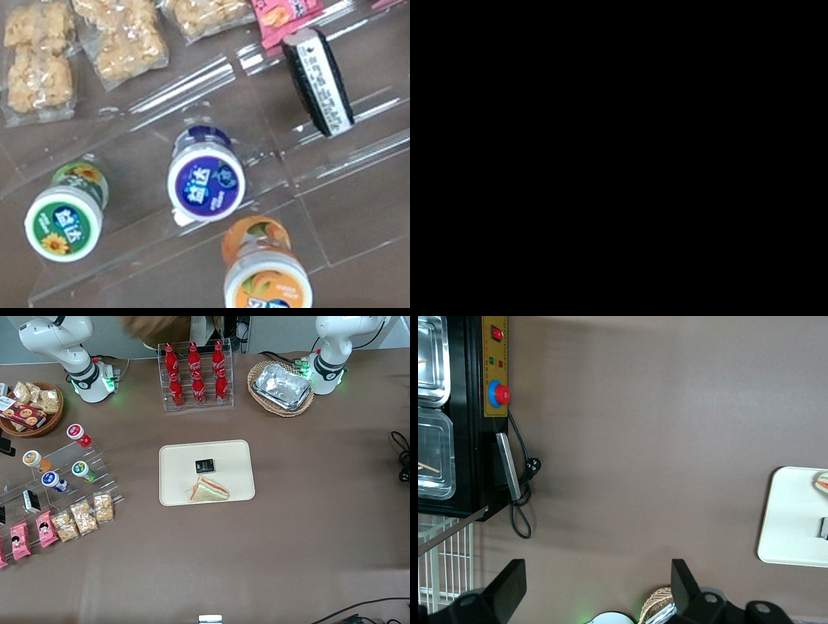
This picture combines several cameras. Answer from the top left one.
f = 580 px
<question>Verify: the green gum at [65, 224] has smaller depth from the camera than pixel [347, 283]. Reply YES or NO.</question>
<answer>YES</answer>
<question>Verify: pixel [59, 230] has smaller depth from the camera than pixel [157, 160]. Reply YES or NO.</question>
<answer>YES</answer>
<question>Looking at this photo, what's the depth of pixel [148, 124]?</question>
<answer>Looking through the camera, pixel [148, 124] is about 22.5in away.</answer>
